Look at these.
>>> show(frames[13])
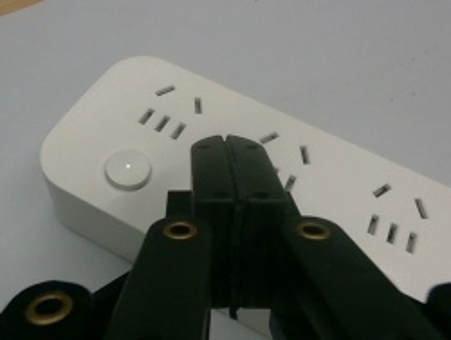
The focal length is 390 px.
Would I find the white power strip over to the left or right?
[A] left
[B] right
[B] right
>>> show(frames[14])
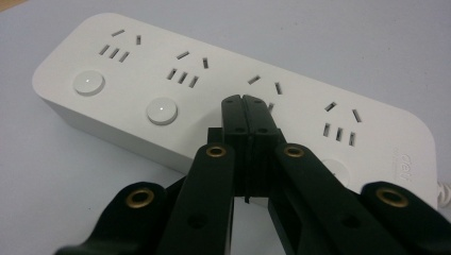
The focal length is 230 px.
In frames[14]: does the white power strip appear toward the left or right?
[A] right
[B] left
[B] left
